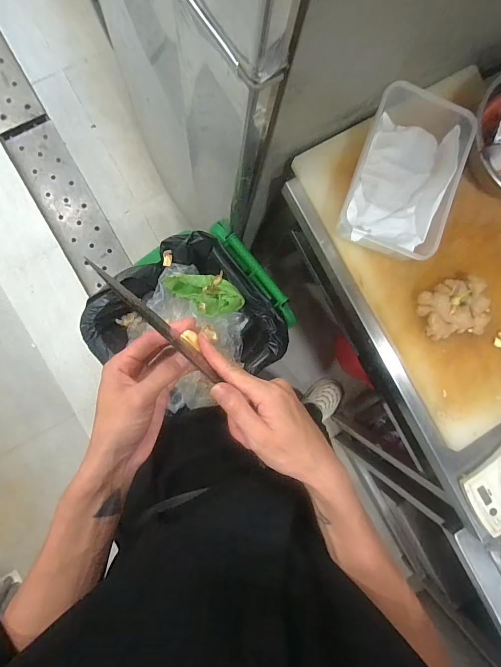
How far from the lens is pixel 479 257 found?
66.2 cm

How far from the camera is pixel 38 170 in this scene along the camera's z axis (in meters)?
1.359

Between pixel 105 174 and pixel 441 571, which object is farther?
pixel 105 174

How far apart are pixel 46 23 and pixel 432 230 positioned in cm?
170.9

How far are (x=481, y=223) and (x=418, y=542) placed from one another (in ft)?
3.337

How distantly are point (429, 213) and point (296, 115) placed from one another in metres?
0.269

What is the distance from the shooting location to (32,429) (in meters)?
1.368

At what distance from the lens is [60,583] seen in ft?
1.090

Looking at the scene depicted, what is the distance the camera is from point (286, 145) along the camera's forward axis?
0.588 metres

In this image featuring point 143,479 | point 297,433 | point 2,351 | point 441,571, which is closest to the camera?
point 297,433

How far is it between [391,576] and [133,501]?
29.8cm

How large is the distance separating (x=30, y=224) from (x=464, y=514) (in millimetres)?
1570

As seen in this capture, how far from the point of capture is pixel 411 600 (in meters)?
0.345

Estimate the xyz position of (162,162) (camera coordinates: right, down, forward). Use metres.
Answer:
(-0.324, -0.635, 1.329)

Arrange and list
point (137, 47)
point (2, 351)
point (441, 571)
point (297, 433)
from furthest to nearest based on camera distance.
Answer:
point (2, 351) → point (441, 571) → point (137, 47) → point (297, 433)

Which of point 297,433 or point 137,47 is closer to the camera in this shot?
point 297,433

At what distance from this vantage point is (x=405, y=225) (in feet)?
2.022

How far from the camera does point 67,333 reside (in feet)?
4.557

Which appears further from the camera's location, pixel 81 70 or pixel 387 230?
pixel 81 70

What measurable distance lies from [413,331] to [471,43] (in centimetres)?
50.4

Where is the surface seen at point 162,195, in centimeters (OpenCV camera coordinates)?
(-34.9, -54.8, 142.0)

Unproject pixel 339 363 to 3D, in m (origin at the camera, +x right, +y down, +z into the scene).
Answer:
(0.354, 0.120, 1.425)

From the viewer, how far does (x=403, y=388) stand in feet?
2.127
